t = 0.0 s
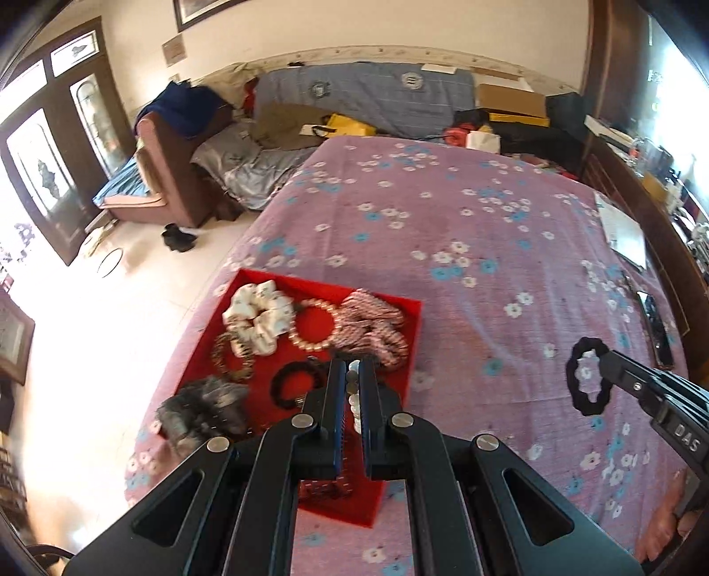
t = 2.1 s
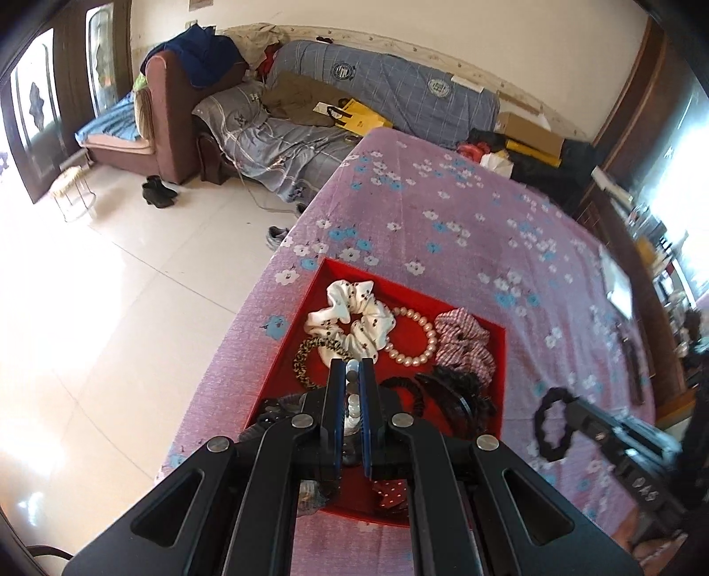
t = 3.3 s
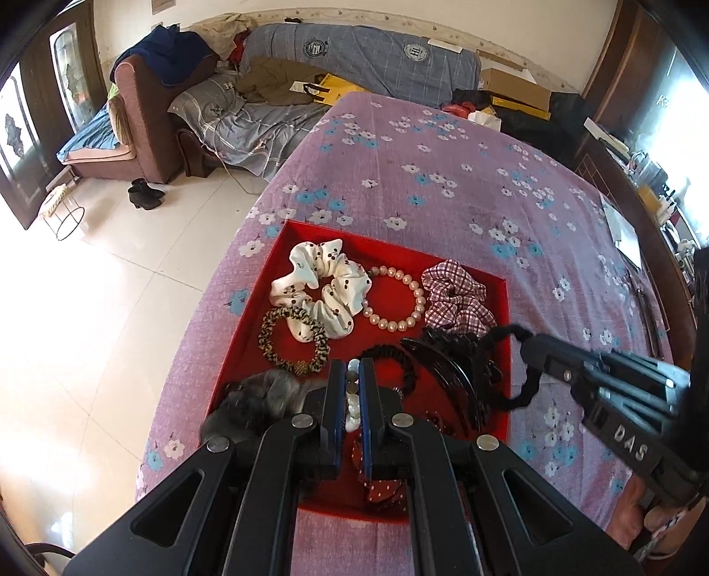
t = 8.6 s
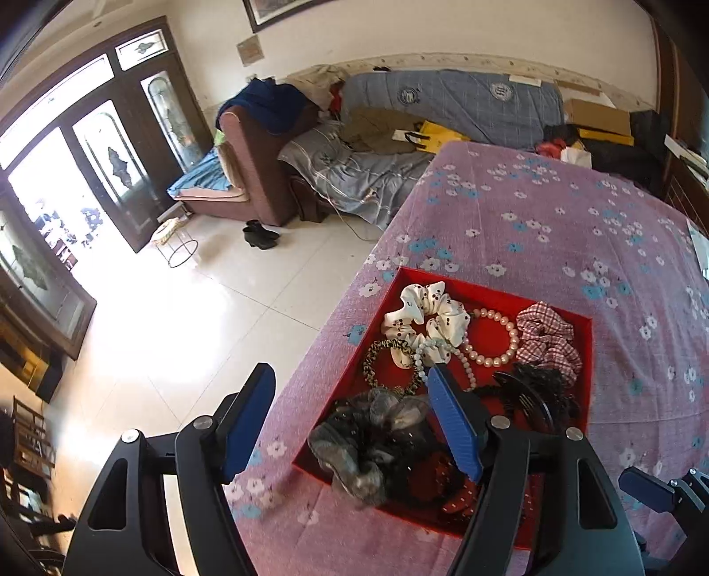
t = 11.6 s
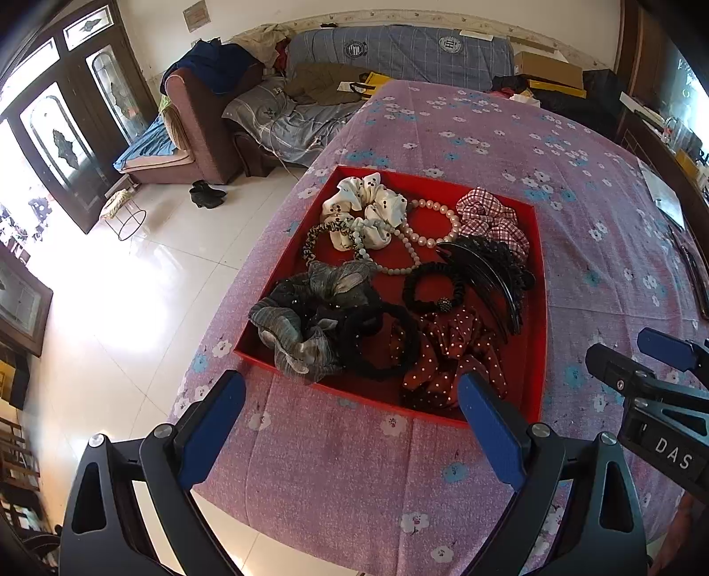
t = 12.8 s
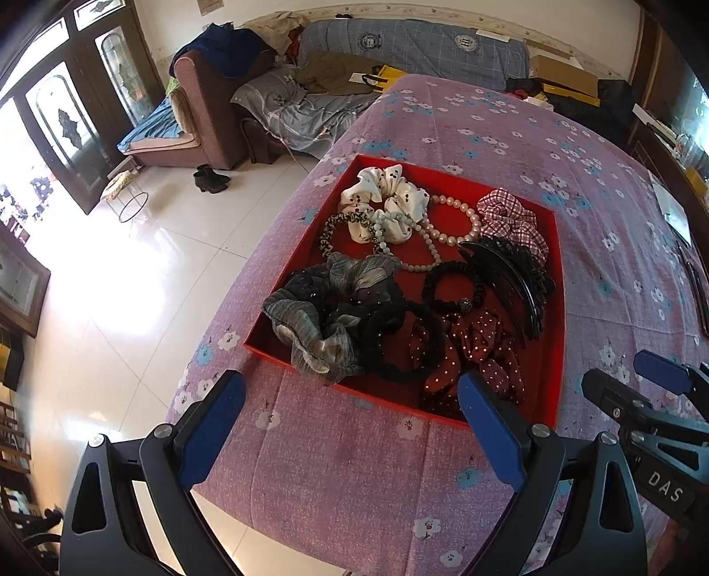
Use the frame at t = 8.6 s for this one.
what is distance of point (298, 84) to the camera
The depth is 53.5 inches.

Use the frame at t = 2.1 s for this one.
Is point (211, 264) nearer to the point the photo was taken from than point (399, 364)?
No.

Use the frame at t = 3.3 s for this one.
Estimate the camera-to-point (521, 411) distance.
Approximately 8.8 inches.

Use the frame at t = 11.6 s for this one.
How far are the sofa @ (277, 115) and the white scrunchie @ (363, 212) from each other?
Roughly 56.4 inches.

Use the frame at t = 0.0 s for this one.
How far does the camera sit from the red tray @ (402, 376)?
Roughly 10.5 inches.

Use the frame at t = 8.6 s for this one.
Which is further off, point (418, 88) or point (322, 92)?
Point (322, 92), by depth.

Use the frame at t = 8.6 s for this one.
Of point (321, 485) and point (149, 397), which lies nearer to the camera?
Point (321, 485), it seems.

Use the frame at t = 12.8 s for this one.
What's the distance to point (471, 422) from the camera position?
It's 3.6 inches away.

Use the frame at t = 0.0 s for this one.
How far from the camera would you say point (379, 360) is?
About 10.4 inches.

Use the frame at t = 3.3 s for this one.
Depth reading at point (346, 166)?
I'd estimate 14.3 inches.

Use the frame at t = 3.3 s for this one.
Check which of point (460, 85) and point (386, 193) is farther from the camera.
Point (460, 85) is the more distant one.

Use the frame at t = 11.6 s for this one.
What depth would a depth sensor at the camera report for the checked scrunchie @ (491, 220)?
I'd say 9.7 inches.

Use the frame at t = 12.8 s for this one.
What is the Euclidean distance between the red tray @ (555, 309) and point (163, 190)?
I'd say 95.4 inches.

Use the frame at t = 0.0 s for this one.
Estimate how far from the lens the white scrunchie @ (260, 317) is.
It's about 11.7 inches away.

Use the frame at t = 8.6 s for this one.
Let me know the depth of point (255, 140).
Point (255, 140) sits about 53.1 inches away.

